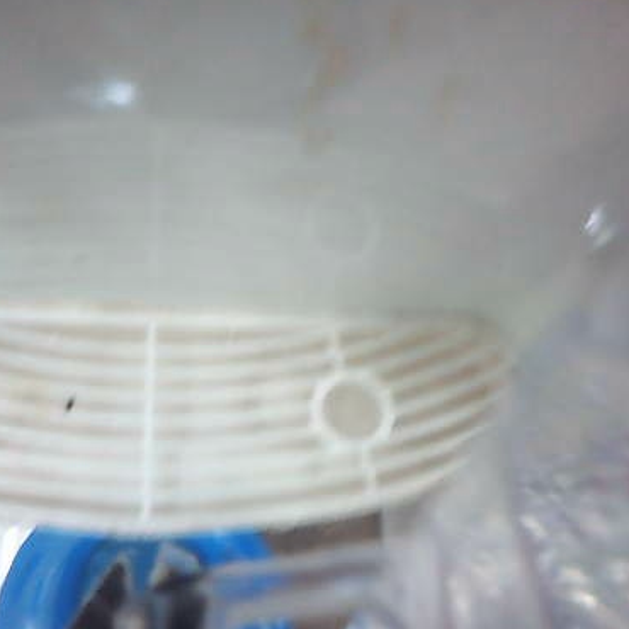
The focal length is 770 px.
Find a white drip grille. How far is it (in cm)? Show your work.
Pixel: (87, 420)
Edges: (112, 529), (117, 313)
Span in pixels = sqrt((117 - 112)^2 + (529 - 313)^2) = 216 px
Real span ≈ 6.1 cm
Depth = focal length * real span / span in pixels = 770 * 6.1 / 216 = 21.7 cm
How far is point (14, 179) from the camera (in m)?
0.14
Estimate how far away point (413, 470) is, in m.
0.22
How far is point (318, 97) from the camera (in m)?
0.12
